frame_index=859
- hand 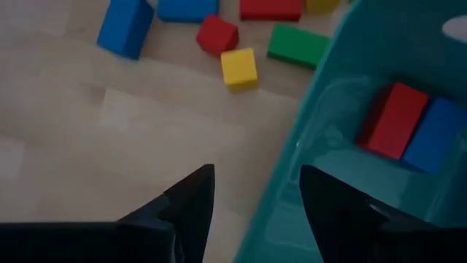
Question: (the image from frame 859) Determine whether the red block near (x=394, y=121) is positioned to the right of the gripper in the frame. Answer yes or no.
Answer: Yes.

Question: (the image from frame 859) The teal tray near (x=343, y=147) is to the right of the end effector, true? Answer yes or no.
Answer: Yes.

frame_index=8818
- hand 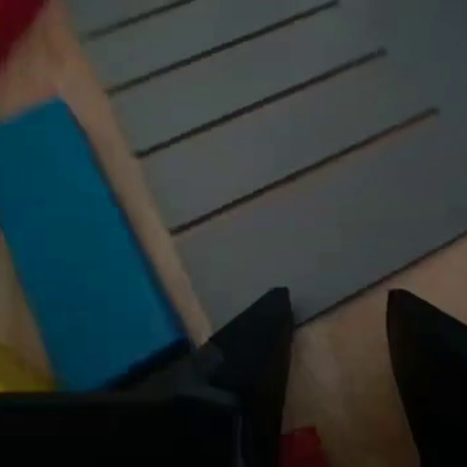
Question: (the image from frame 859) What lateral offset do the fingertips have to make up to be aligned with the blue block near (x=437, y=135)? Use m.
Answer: 0.162 right

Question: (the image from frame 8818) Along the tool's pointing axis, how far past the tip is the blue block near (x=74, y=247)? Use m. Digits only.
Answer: 0.010

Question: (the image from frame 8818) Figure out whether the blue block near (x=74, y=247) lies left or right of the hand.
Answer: left

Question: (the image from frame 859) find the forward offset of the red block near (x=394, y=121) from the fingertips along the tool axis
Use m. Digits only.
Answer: 0.096

